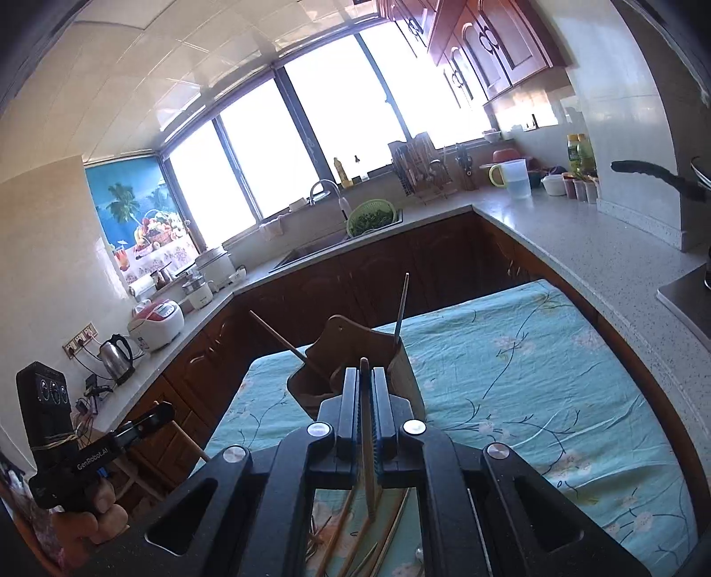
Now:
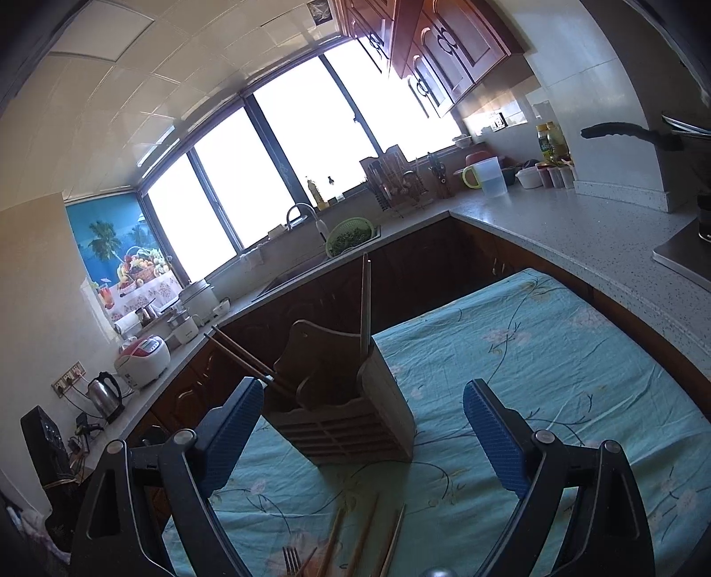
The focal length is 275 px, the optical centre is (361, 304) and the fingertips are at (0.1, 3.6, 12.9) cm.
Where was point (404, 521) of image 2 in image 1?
[409, 497]
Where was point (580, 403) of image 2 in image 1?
[568, 416]
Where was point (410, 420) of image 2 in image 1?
[422, 410]
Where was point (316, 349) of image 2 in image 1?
[349, 342]
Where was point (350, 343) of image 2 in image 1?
[382, 340]
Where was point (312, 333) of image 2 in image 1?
[347, 328]
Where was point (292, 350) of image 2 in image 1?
[326, 340]
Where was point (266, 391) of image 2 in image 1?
[299, 374]
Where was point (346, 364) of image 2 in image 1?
[376, 358]
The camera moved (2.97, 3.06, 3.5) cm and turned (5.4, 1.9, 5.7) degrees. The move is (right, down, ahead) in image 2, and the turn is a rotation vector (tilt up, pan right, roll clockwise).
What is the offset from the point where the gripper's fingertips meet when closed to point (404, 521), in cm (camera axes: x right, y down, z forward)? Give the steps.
Same point in image 1: (409, 497)
Lens distortion: too large to triangulate
Depth ≈ 20.5 cm
Right of the camera ≈ 4.3 cm
Down from the camera ≈ 21.4 cm
Offset = (right, down, depth) − fingertips = (4.3, 21.4, 20.5) − (0.1, 3.6, 12.9) = (4.2, 17.8, 7.6) cm
Would closing now pinch that exact spot? no
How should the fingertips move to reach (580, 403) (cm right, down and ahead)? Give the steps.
Same point in image 1: (568, 416)
Lens distortion: significant, but it mostly cancels in the depth
Without the rotation = (568, 416) rotated by (-5.4, -1.9, -5.7) degrees = (573, 423)
Parallax in y = 423 − 403 = 20 px
Pixels from centre = 423 − 304 = 119 px
Depth = (focal length × move down − pixels from centre × move ahead) / parallax = (275 × 3.06 − 119 × 3.5) / 20 = (841.5 − 416.5) / 20 = 425 / 20 = 21.2 cm
Right of the camera ≈ 23.9 cm
Down from the camera ≈ 10.8 cm
Offset = (right, down, depth) − fingertips = (23.9, 10.8, 21.2) − (0.1, 3.6, 12.9) = (23.8, 7.2, 8.3) cm
Would closing now pinch that exact spot? no
